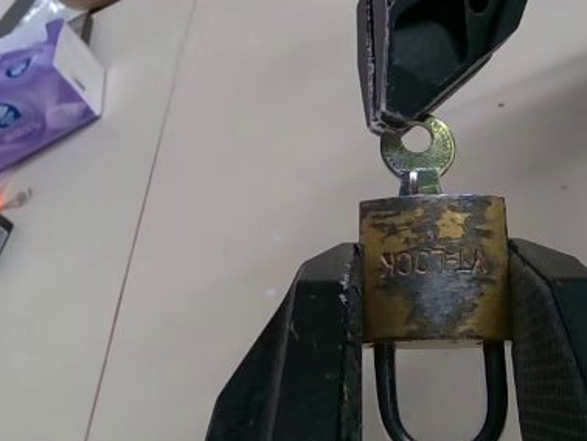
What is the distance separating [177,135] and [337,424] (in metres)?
0.387

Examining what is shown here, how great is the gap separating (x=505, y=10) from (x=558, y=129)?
16.2 cm

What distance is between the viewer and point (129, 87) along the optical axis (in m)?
0.523

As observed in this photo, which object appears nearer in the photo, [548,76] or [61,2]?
[548,76]

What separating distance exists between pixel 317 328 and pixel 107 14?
0.705 metres

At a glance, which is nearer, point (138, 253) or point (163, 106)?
point (138, 253)

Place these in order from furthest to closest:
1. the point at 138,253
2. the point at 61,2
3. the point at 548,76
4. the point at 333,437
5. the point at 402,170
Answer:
the point at 61,2 > the point at 138,253 > the point at 548,76 > the point at 402,170 > the point at 333,437

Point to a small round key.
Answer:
[418,149]

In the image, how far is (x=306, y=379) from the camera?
0.216 ft

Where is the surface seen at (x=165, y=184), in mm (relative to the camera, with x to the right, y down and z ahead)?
(-79, -23, 396)

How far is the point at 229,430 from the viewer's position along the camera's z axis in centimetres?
6.4

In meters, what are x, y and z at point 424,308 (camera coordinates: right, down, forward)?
(0.020, 0.013, 0.092)

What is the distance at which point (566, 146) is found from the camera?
0.785 feet

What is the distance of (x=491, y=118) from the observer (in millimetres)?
272

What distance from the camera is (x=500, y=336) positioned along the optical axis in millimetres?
90

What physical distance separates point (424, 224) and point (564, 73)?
0.212 m

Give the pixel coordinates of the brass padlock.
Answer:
(434,272)

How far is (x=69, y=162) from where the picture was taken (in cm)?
48.6

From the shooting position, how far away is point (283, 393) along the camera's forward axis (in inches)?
2.54
